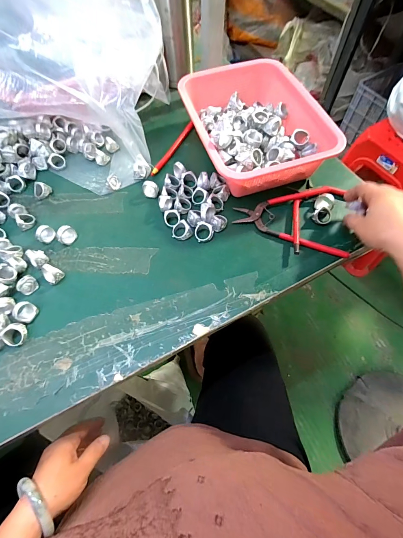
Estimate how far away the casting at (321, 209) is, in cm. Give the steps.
Edges: (326, 193), (320, 225)
Physical span ~ 4.9 cm
Apparent span = sqrt((326 - 320)**2 + (225 - 193)**2) = 33 px
Focal length ~ 270 px
Distance = focal length * physical span / apparent span = 270 * 4.9 / 33 = 40.1 cm
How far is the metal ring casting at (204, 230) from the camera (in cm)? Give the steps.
Edges: (203, 221), (203, 242)
Physical span ~ 3.2 cm
Apparent span = 242 - 221 = 21 px
Distance = focal length * physical span / apparent span = 270 * 3.2 / 21 = 41.1 cm
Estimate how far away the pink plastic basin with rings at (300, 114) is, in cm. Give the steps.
Edges: (235, 64), (294, 182)
Physical span ~ 22.1 cm
Apparent span = sqrt((294 - 235)**2 + (182 - 64)**2) = 132 px
Distance = focal length * physical span / apparent span = 270 * 22.1 / 132 = 45.2 cm
